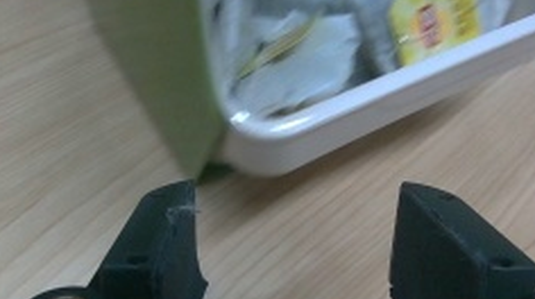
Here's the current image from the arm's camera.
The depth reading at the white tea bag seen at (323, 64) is 15.4cm.
